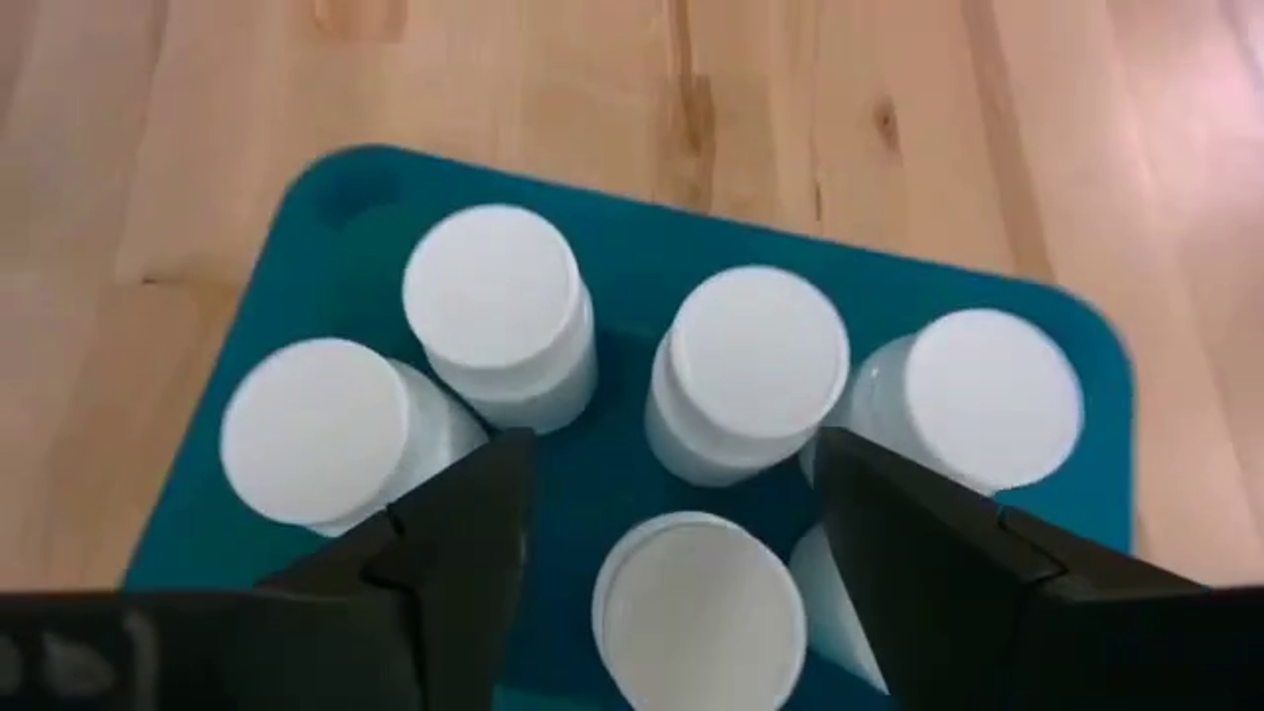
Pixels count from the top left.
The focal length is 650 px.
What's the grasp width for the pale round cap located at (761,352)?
1.4 inches.
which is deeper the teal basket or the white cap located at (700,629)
The teal basket.
